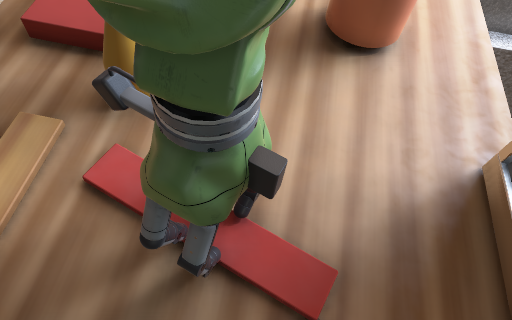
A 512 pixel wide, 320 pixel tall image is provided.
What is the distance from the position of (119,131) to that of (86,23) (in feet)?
0.51

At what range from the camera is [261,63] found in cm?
17.5

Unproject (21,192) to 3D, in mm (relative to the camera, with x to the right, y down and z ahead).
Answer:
(-224, 31, 355)

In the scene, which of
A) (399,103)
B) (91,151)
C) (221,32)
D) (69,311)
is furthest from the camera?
(399,103)

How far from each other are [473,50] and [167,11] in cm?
56.6

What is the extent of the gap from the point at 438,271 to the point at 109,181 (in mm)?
332

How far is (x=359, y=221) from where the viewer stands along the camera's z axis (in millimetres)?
379

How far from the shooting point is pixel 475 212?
0.40 meters

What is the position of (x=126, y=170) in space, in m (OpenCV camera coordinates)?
(-0.131, 0.011, 0.375)

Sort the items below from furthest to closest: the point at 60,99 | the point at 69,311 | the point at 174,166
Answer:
the point at 60,99
the point at 69,311
the point at 174,166

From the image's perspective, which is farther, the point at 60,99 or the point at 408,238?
the point at 60,99

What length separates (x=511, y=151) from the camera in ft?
1.26

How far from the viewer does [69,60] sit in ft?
1.52

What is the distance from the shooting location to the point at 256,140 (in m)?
0.23

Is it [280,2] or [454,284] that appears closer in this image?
[280,2]

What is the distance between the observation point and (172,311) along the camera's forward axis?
0.32m

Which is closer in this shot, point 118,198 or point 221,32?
point 221,32

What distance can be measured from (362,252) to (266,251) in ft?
0.31

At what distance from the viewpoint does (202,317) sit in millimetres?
317

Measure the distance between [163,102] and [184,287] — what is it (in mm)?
201

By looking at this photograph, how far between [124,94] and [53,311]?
0.20m

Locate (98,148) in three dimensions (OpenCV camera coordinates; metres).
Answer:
(-0.169, -0.012, 0.398)

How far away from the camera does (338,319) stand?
0.33 m
